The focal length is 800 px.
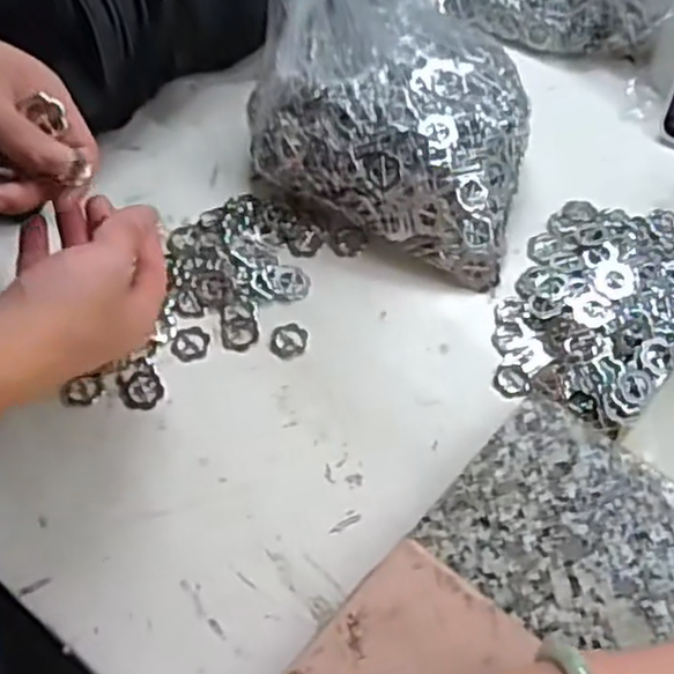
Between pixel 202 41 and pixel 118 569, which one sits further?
pixel 202 41

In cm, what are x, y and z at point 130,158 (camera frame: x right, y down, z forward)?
(-14.8, -12.9, 64.1)

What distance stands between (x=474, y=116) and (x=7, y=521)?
0.388m

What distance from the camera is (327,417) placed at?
20.46 inches

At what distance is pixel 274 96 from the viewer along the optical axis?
0.585 metres

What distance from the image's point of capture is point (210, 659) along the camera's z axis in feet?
1.453

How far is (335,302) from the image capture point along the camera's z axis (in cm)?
56.4

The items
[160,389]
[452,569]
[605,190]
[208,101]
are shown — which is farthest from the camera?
[208,101]

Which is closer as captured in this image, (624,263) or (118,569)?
(118,569)

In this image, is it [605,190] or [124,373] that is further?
[605,190]

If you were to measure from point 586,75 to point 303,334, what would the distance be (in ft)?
1.079

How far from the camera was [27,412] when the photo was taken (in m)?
0.532

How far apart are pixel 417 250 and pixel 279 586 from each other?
0.797ft

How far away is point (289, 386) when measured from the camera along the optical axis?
0.534m

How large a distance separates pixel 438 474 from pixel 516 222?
0.215m

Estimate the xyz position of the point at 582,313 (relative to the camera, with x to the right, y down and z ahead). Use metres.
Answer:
(0.167, -0.016, 0.525)

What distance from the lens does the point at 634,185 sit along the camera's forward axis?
603 mm

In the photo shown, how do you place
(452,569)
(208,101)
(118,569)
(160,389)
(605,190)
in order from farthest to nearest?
(208,101), (605,190), (160,389), (118,569), (452,569)

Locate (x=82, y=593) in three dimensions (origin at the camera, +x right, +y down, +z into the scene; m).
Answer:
(-0.142, 0.147, 0.469)

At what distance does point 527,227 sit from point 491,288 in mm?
68

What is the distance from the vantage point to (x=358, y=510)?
48.2 centimetres

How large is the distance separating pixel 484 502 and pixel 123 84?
1.307ft

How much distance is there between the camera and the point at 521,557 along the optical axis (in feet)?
1.414
